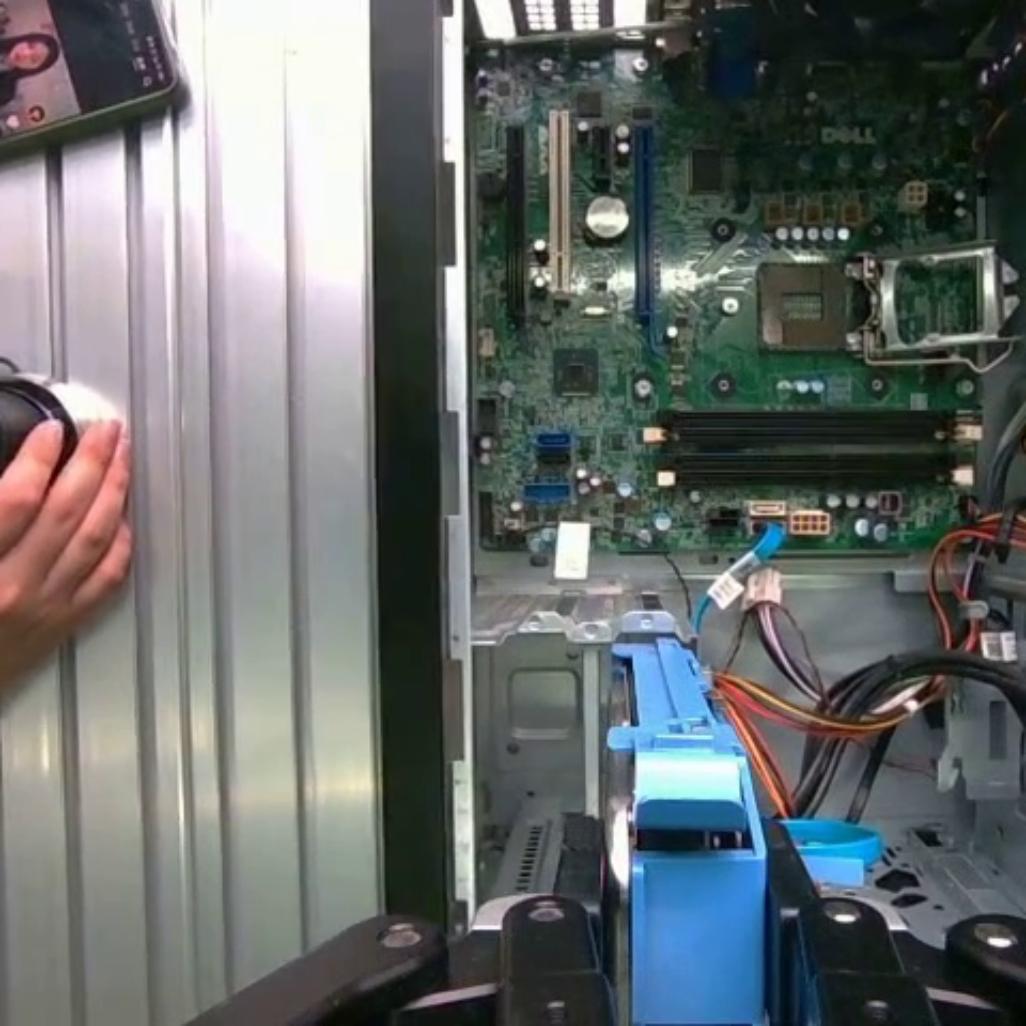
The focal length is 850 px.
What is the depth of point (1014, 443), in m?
0.40
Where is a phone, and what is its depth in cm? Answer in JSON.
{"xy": [41, 69], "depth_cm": 40.9}
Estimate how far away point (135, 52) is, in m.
0.41
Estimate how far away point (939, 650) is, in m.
0.36
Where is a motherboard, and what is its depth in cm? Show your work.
Pixel: (710, 255)
Edges: (728, 71), (728, 548)
Size in the image = 548 - 71 = 477 px
Actual size ≈ 23.0 cm
Distance = focal length · actual size / size in the image = 850 · 23.0 / 477 = 41.0 cm
